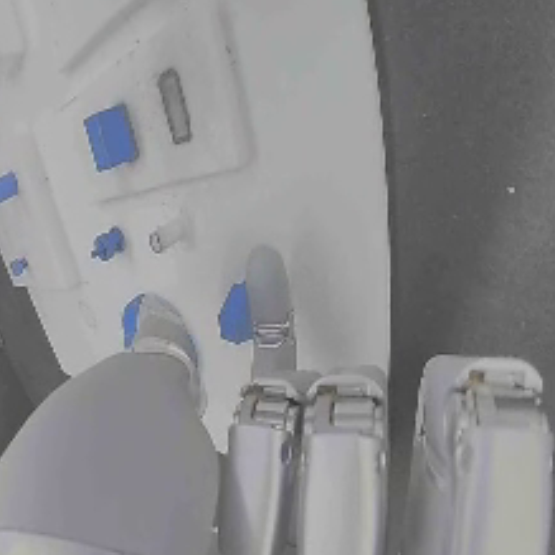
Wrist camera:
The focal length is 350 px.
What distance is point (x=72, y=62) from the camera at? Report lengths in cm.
15.1 cm

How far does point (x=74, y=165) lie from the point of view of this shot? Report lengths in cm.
19.3 cm

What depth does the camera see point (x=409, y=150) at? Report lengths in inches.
4.4 in

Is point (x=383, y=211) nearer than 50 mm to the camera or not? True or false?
False

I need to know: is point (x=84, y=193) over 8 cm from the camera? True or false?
True

